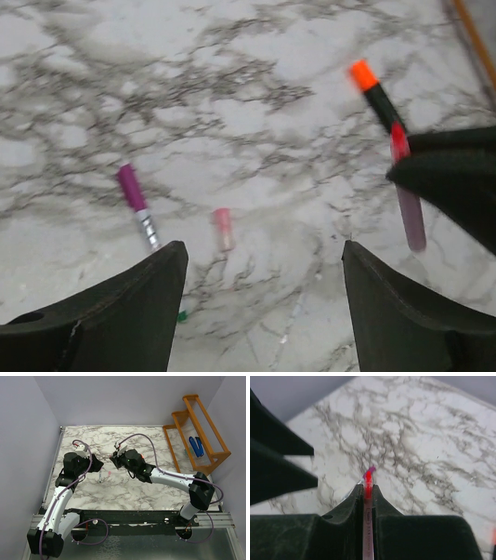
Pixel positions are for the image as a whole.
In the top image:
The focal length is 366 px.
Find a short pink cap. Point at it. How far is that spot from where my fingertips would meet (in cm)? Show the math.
Where the fingertips would meet: at (265, 250), depth ≈ 14.9 cm
Short pink cap: at (223, 229), depth ≈ 34.4 cm
Ahead = object depth − fingertip depth = 34.4 − 14.9 = 19.5 cm
Right of the fingertips ≈ -4.8 cm
Down from the fingertips ≈ 0.5 cm
Total distance = √(ahead² + right² + down²) = √(19.5² + (-4.8)² + 0.5²) = 20.1 cm
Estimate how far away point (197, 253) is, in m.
0.33
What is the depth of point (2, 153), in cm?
28.6
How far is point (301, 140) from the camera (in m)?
0.41
